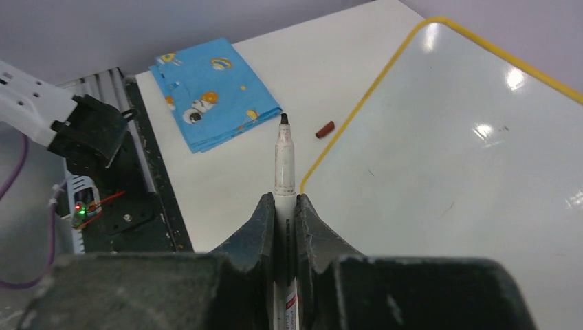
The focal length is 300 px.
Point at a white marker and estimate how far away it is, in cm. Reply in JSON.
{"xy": [284, 194], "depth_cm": 12.5}
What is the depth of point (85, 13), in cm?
56.7
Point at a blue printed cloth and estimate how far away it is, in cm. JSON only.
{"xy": [221, 102], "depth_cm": 58.0}
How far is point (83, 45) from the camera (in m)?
0.605
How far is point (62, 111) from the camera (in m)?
0.358
